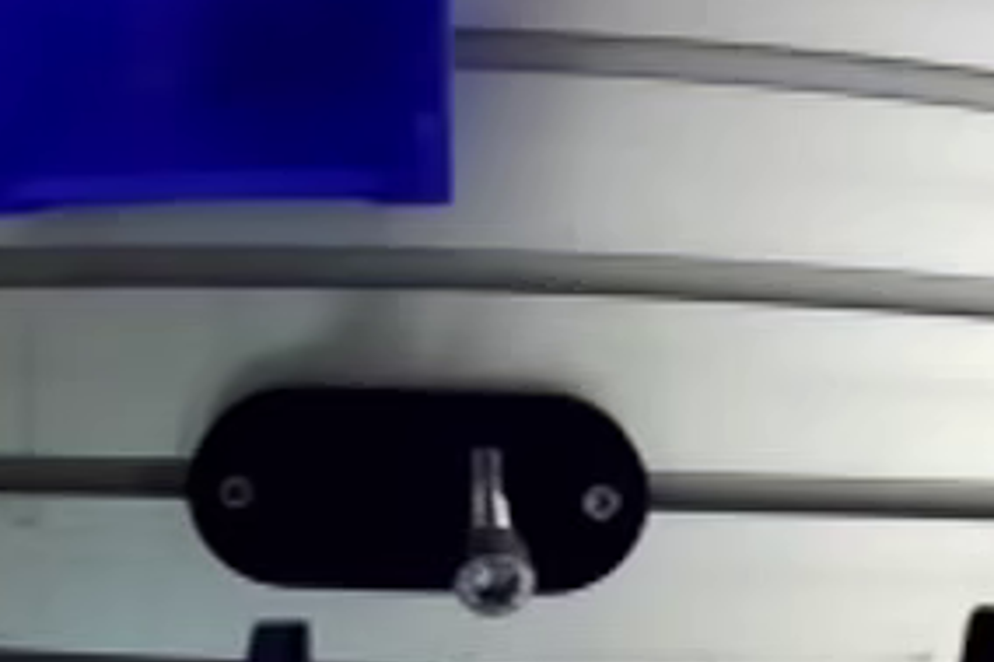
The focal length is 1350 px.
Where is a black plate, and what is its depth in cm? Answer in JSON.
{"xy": [313, 488], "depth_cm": 29.6}
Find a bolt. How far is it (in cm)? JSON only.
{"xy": [484, 530], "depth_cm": 26.9}
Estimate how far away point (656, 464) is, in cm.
31.0
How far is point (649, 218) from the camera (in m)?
0.295
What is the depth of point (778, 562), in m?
0.315
